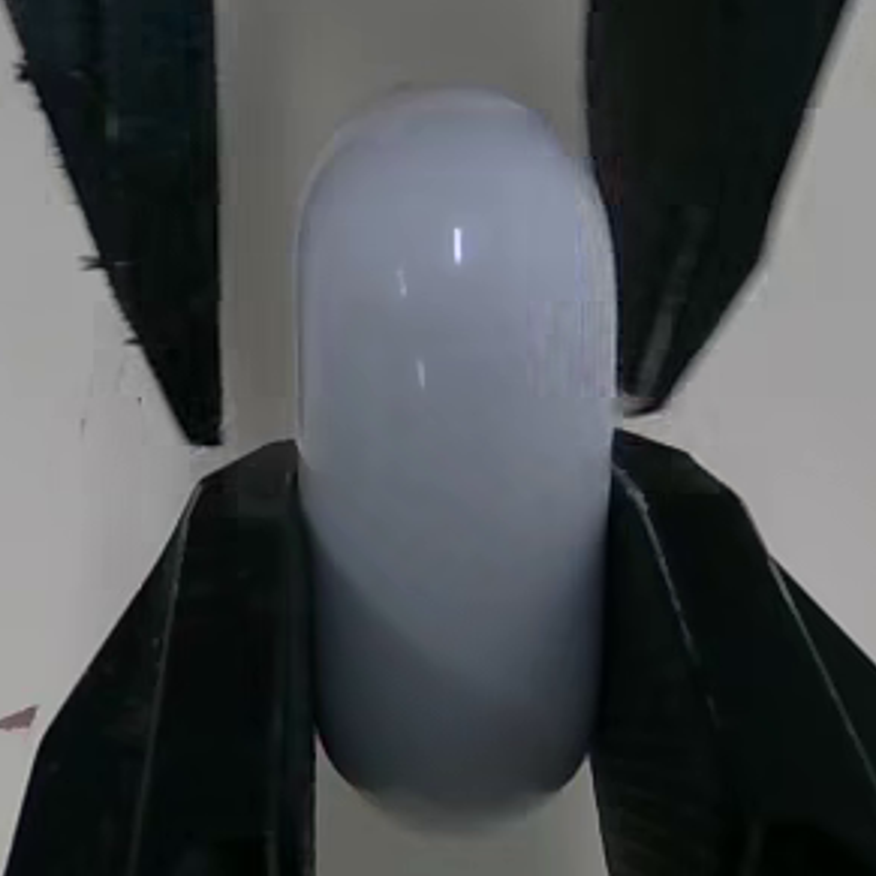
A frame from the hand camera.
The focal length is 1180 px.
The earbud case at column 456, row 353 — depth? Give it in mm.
72 mm
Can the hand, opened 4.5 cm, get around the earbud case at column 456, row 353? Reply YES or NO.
YES
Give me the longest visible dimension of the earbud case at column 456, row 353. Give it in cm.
4.9 cm
